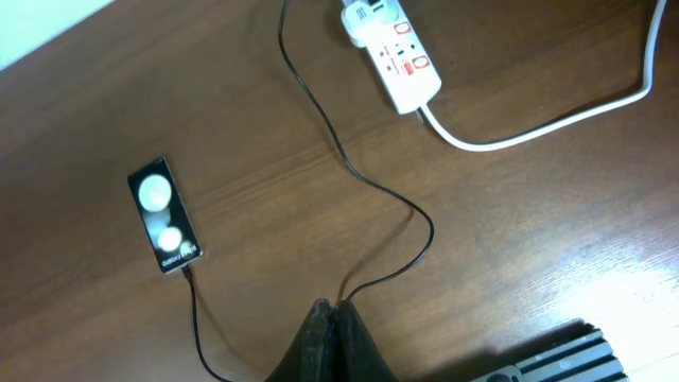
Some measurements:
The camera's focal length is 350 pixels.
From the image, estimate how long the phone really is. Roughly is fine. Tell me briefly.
About 17 cm.
